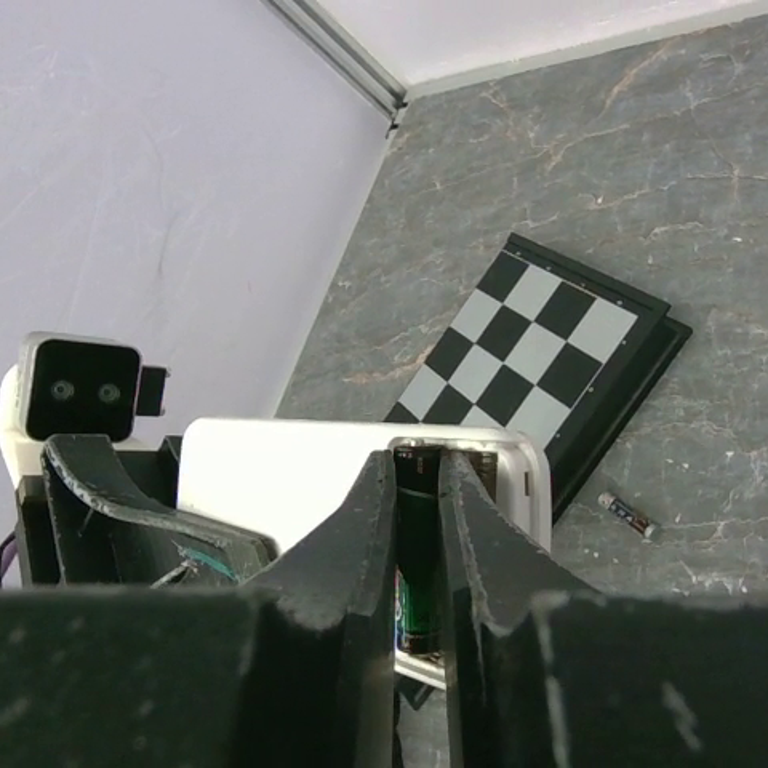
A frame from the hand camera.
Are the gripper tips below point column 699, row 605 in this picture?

no

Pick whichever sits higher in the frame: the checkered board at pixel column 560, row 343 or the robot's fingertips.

the checkered board at pixel column 560, row 343

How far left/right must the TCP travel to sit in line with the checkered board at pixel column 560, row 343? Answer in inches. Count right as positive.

3.5

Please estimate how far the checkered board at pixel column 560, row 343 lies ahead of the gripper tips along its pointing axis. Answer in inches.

9.1

